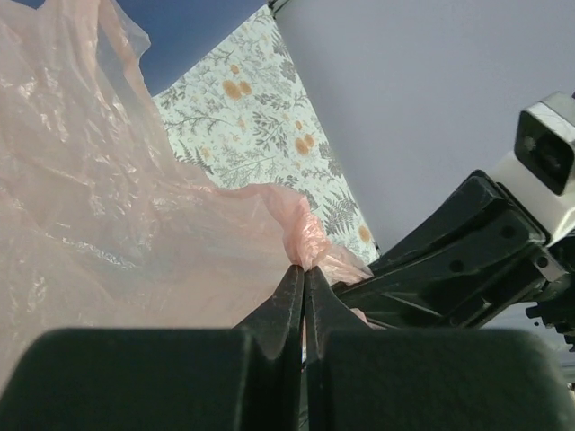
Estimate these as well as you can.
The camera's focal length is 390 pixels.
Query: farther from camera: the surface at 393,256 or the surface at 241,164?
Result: The surface at 241,164.
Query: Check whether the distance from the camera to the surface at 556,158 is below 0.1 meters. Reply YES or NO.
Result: NO.
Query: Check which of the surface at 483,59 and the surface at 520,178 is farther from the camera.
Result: The surface at 483,59.
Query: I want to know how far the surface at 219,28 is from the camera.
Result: 0.397 meters.
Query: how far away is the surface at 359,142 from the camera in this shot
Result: 0.919 meters.
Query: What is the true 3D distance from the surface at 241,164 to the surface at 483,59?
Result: 0.512 meters.
